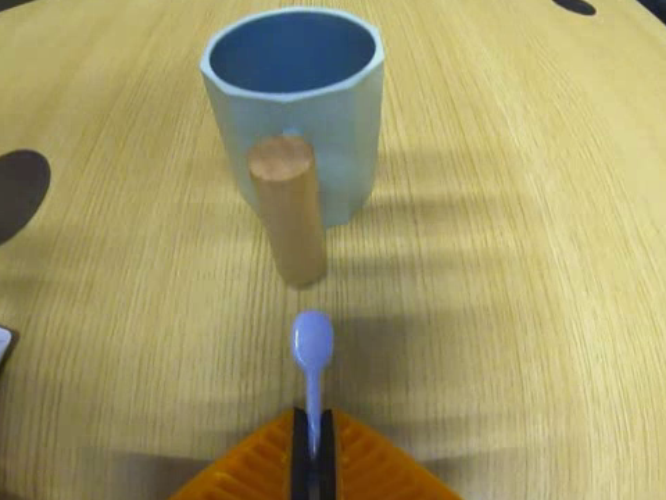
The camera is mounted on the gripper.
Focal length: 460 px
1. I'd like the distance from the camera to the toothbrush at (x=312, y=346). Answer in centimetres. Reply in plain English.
The toothbrush at (x=312, y=346) lies at roughly 14.5 cm from the camera.
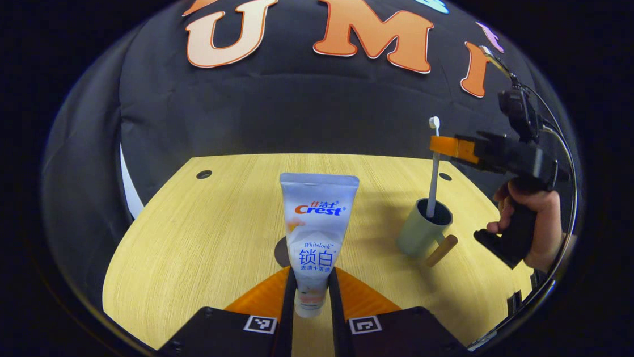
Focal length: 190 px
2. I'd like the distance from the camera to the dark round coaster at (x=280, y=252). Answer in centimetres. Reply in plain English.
The dark round coaster at (x=280, y=252) lies at roughly 31.3 cm from the camera.
